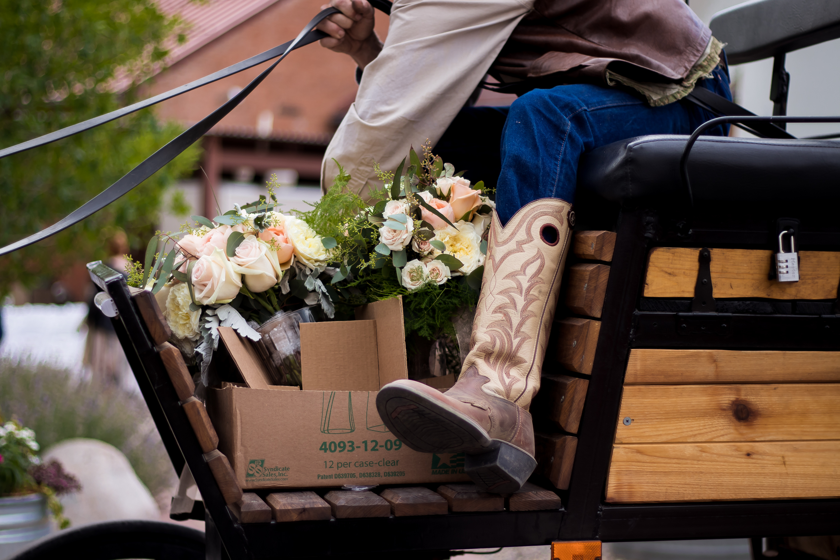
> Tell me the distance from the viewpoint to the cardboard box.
Close to 1.45 m.
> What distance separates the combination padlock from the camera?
Roughly 1.46 m.
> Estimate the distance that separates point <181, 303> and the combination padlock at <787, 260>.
I'd say 0.86 m.
